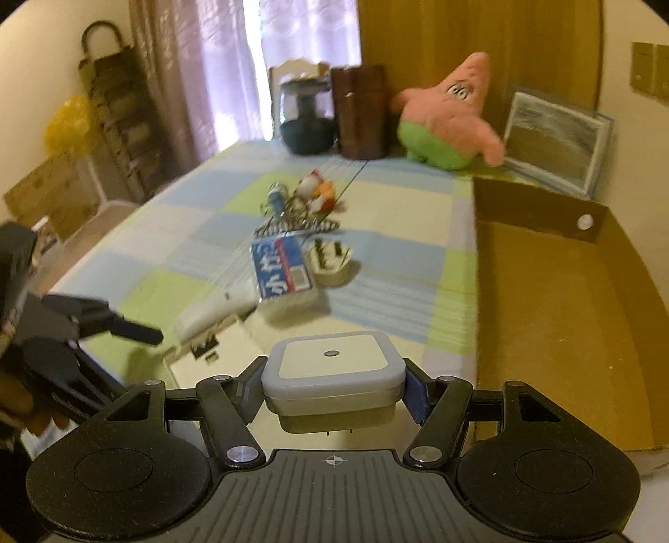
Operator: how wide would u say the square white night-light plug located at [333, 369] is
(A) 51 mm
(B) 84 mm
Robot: A
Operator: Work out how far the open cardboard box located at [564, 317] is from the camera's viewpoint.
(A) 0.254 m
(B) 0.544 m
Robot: A
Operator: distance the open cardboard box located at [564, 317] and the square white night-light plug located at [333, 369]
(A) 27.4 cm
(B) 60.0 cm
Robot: A
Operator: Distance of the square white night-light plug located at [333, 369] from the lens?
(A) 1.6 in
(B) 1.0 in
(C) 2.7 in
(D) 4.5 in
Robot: D
